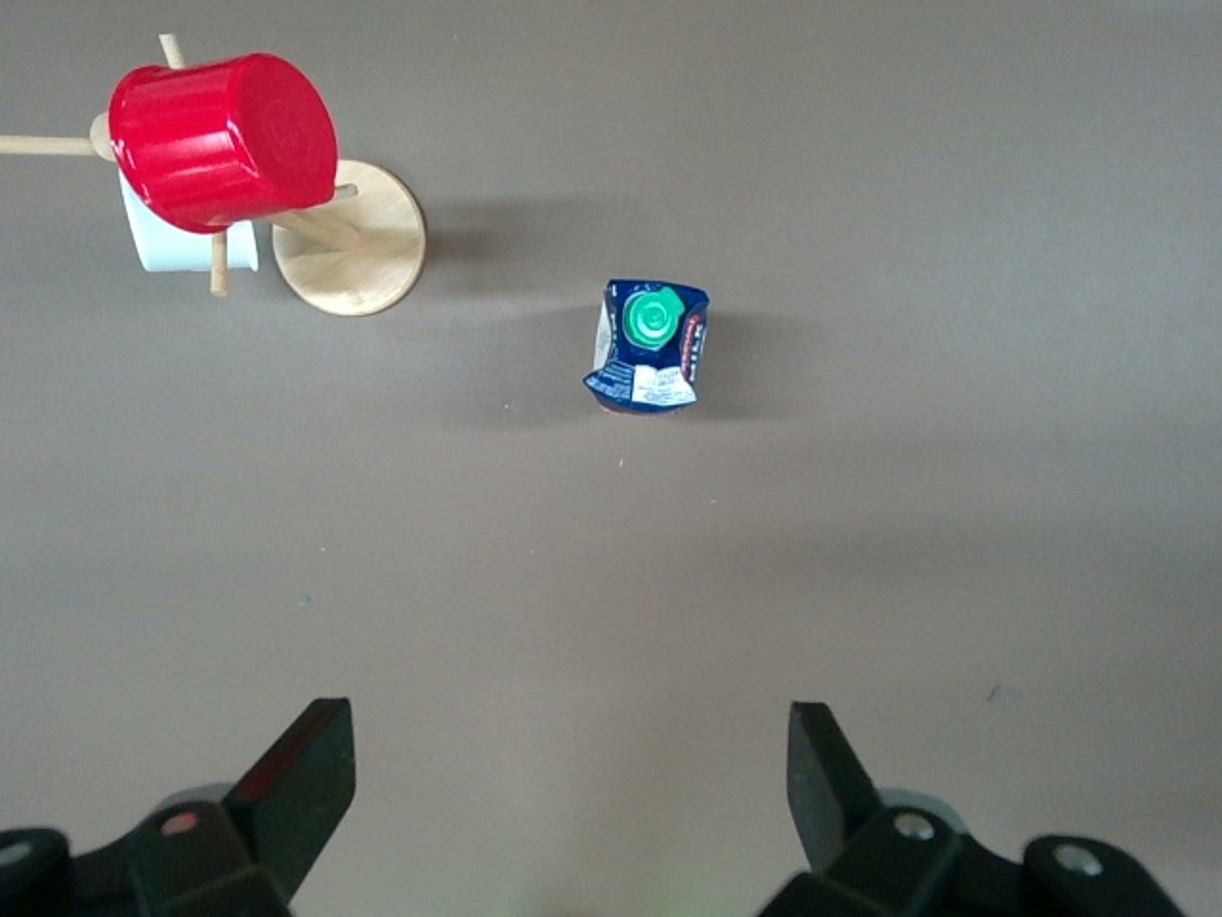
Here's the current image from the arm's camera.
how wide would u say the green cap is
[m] 0.035 m.
